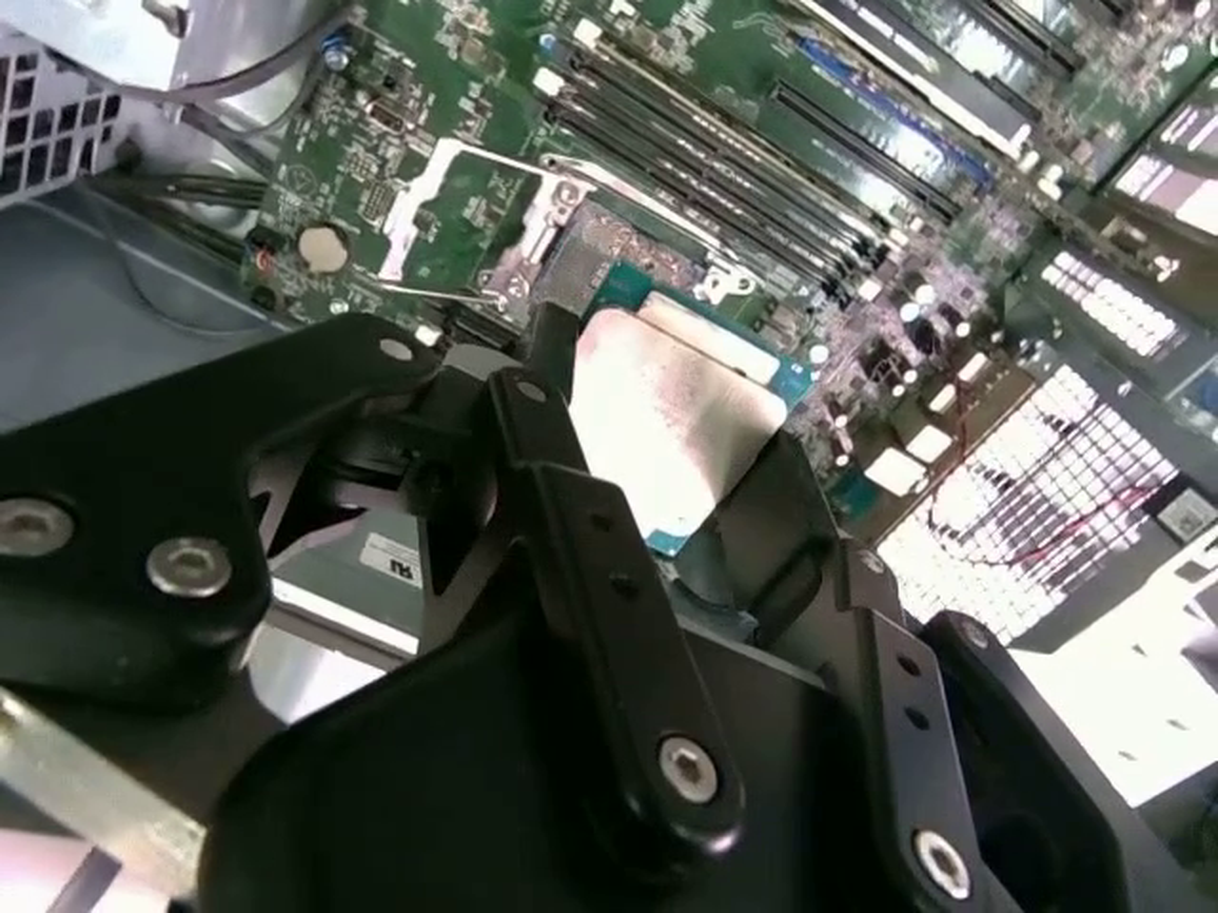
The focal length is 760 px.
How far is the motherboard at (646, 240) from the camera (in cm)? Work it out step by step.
Real size ≈ 33.3 cm
Edge pixels: (250, 240), (1118, 240)
Size in pixels = 1118 - 250 = 868 px
Distance from the camera = focal length × real size / size in pixels = 760 × 33.3 / 868 = 29.2 cm
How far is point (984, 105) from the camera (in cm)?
22.0
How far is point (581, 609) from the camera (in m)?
0.075
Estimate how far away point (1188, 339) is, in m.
0.227
